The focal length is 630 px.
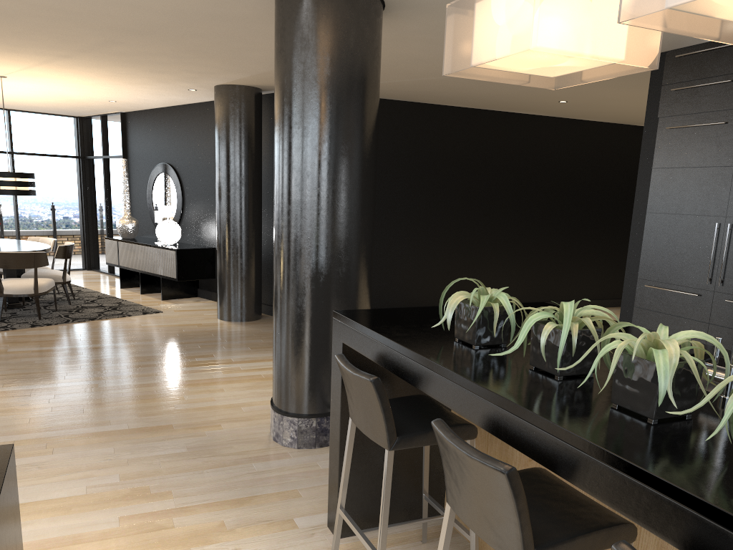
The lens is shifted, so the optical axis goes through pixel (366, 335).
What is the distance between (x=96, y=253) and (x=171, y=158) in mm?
3258

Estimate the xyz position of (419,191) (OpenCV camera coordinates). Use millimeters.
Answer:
(691, -1866, 8192)

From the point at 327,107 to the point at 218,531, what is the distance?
2344 millimetres

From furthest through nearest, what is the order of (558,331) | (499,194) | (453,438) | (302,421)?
(499,194), (302,421), (558,331), (453,438)

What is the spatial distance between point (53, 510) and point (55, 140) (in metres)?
9.85

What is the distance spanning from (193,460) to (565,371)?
2.56 metres

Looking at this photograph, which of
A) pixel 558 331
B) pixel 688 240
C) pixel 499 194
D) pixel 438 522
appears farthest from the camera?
pixel 499 194

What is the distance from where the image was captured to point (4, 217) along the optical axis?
1074 centimetres

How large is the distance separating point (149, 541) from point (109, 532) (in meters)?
0.22

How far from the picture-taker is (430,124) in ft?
26.4

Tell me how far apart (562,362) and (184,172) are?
842 centimetres

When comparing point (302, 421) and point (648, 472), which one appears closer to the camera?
point (648, 472)

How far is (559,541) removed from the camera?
5.32 feet

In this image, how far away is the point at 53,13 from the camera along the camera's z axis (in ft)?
14.5

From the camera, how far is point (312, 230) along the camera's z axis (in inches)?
146

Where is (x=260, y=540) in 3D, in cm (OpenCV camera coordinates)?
(-49, 95, 293)

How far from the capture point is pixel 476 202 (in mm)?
8561

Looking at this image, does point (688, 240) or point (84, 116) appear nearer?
point (688, 240)

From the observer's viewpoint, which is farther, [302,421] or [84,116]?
[84,116]

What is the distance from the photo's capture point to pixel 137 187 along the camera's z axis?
10.3 m

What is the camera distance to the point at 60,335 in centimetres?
670

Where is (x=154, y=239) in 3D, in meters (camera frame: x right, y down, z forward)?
(-3.33, -1.50, 9.90)

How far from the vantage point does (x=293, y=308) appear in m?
3.81
